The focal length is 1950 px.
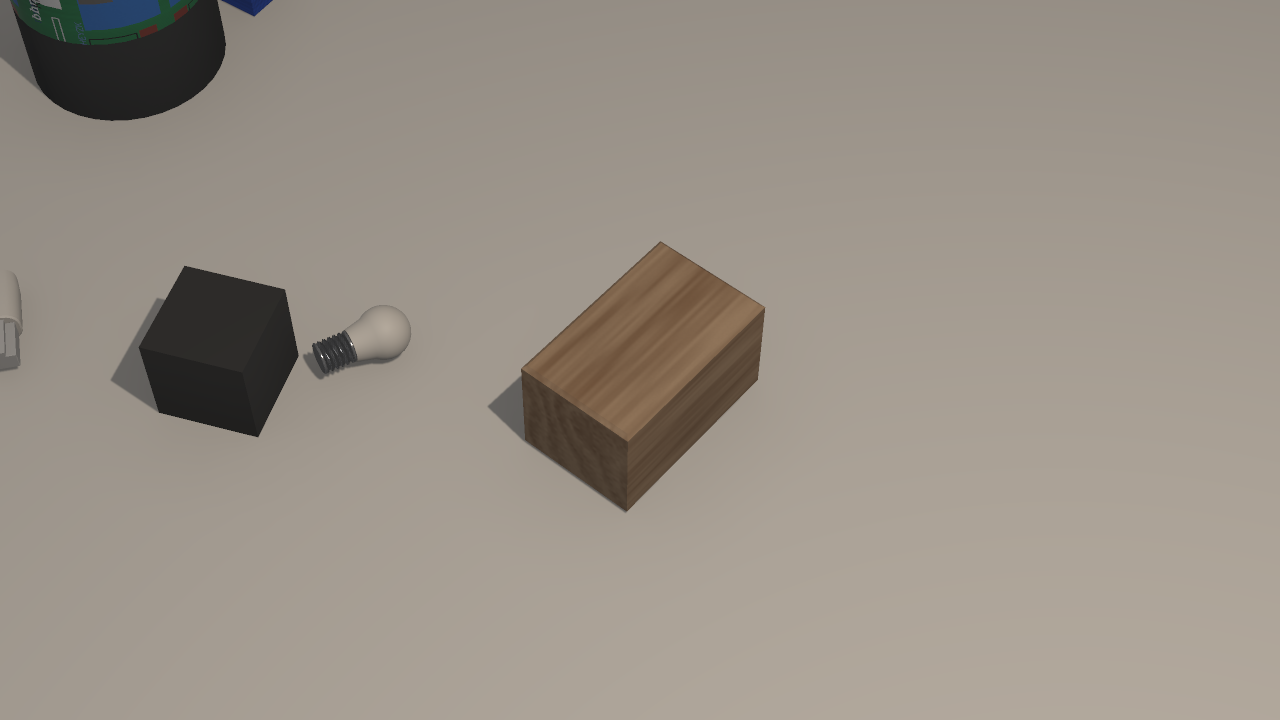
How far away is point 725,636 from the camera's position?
24.42 inches

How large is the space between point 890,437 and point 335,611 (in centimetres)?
19.6

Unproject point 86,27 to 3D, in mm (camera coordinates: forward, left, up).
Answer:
(716, 203, 122)

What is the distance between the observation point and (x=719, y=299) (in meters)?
0.648

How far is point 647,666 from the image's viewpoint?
24.15 inches

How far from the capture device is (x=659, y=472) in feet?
2.138

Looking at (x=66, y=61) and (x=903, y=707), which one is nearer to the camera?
(x=903, y=707)

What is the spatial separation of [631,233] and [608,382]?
4.36 inches

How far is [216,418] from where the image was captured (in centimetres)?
66.3

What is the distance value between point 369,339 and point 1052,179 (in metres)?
0.267

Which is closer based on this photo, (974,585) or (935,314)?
(974,585)

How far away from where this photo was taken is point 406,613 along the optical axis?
2.046ft

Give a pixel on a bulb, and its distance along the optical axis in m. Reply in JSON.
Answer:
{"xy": [366, 339], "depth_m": 0.672}

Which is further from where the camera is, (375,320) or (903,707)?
(375,320)

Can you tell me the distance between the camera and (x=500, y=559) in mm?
636

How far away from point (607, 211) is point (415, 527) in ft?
0.504

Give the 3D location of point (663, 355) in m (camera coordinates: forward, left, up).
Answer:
(0.634, -0.008, 0.001)

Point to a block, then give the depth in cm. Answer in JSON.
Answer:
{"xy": [642, 374], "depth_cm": 62.9}

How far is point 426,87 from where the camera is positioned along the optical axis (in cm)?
76.8
